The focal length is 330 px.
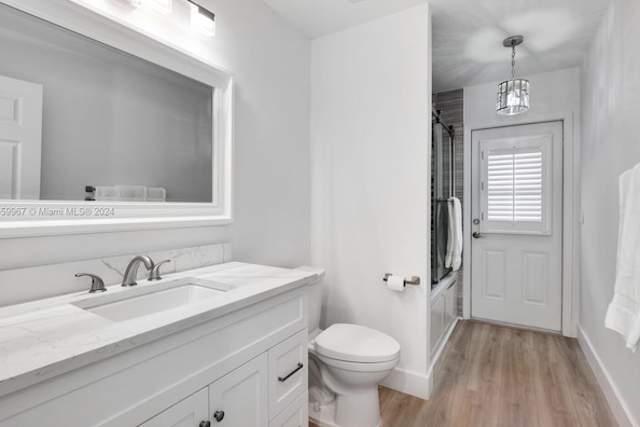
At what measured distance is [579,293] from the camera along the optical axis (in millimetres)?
2935

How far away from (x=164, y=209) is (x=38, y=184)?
1.49 ft

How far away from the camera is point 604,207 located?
2.08 metres

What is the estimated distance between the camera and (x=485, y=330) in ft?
10.3

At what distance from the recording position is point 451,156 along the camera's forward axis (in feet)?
10.9

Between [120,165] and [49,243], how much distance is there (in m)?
0.38

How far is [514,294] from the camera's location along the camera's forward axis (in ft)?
10.6

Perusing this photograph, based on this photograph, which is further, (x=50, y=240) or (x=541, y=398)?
(x=541, y=398)

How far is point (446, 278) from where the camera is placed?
2.94m

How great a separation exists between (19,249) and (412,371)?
206 cm

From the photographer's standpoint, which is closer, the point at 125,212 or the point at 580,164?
the point at 125,212

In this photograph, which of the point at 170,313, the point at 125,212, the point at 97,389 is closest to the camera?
the point at 97,389

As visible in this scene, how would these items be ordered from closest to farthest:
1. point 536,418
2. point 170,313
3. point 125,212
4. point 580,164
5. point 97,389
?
point 97,389 < point 170,313 < point 125,212 < point 536,418 < point 580,164

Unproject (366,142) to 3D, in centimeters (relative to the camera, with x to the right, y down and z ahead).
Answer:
(32, -49, 226)

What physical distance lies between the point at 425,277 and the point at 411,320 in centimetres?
30

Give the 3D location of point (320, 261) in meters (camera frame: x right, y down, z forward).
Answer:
(0.00, 0.36, 2.47)

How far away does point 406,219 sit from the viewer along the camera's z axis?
6.95 ft

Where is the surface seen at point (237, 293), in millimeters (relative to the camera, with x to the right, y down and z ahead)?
(-284, 277, 1136)

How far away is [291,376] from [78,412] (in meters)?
0.81

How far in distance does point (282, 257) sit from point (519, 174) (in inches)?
98.7

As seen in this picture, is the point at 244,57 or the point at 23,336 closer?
the point at 23,336

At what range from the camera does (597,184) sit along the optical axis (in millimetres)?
2275

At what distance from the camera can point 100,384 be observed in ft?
2.44
